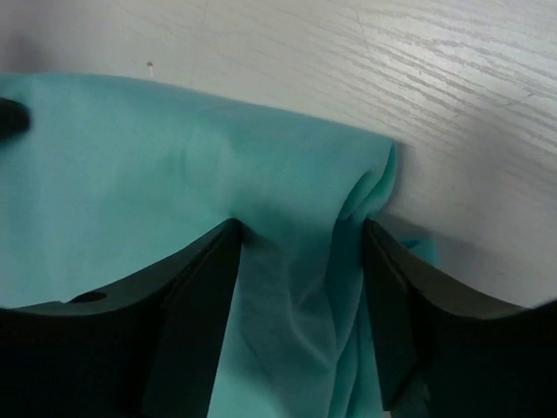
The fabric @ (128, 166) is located 8.7 centimetres from the end effector's fingertips.
